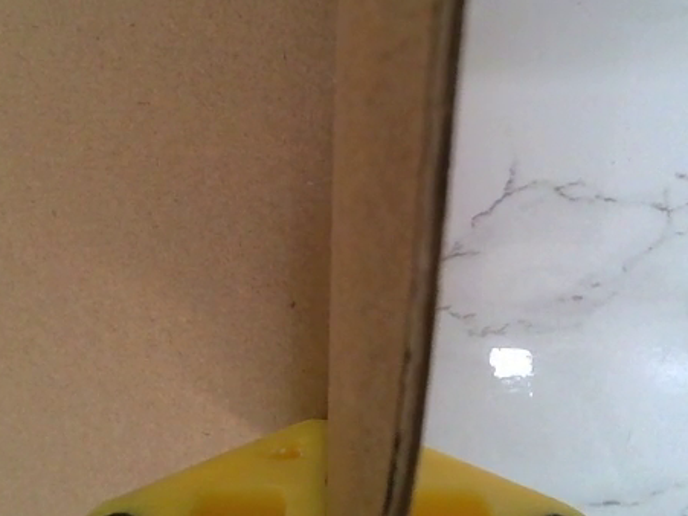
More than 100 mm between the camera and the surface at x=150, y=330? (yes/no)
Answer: yes
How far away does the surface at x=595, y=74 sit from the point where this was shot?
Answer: 141 mm
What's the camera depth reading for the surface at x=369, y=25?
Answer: 136 mm
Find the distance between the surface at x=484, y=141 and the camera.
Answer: 148 mm
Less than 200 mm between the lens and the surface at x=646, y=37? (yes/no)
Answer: yes
